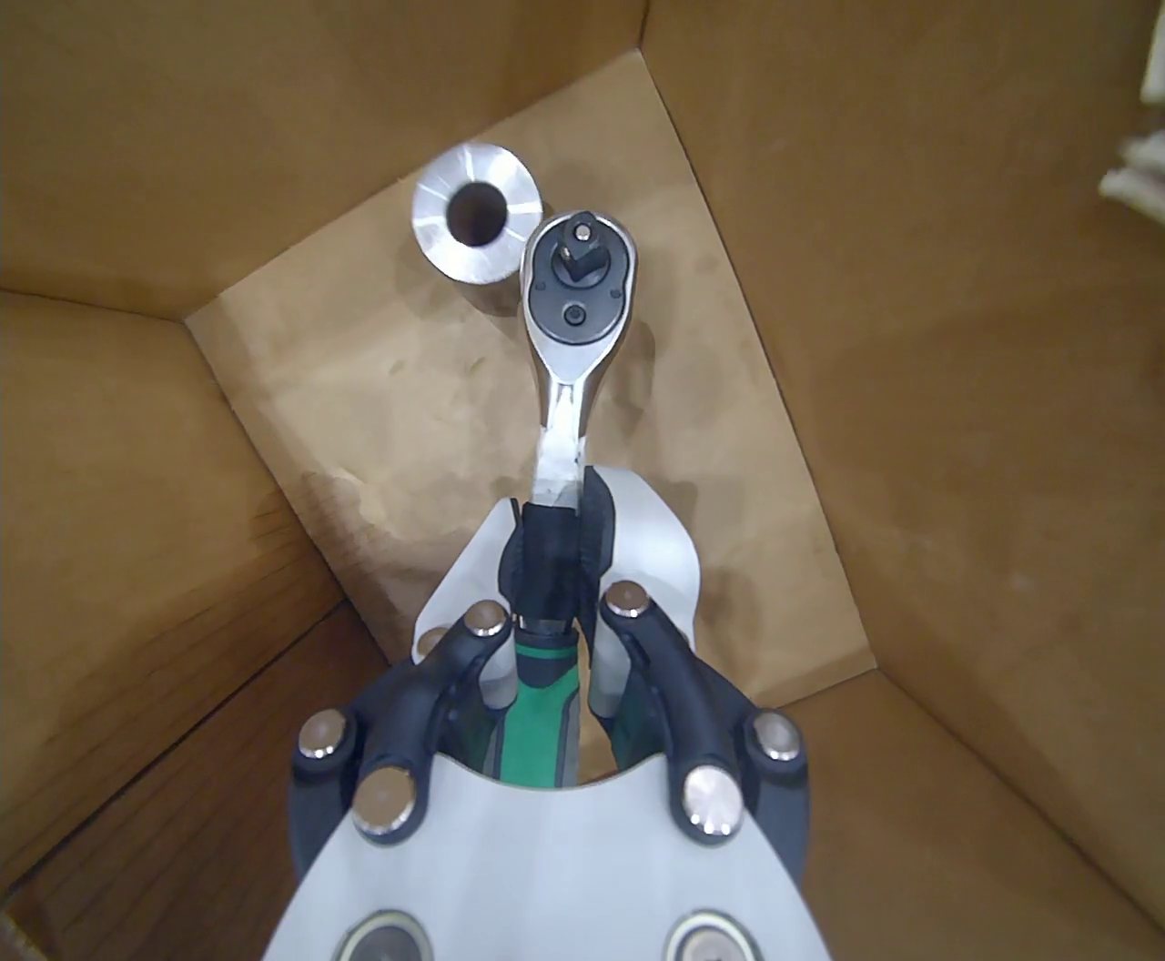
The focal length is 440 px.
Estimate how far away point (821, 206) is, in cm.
10.8
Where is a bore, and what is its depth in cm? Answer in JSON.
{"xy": [474, 222], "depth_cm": 14.6}
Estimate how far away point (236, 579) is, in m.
0.16
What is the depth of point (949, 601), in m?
0.13
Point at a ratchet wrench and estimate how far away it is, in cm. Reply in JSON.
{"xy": [575, 300], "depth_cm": 11.0}
